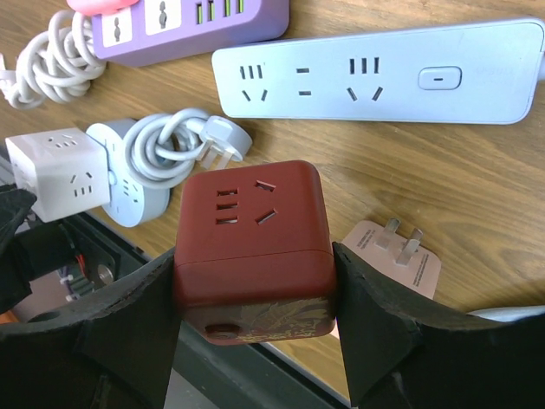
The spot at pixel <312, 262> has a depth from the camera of 11.2cm.
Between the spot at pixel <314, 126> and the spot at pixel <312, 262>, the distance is 14.0cm.
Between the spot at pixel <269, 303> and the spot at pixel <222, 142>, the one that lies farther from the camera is the spot at pixel <222, 142>.
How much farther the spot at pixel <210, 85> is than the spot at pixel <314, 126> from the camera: 3.5cm.
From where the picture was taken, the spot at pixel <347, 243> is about 20.0cm away.
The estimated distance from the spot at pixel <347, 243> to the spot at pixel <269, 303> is 10.0cm.
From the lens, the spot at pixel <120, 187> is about 31.0cm away.
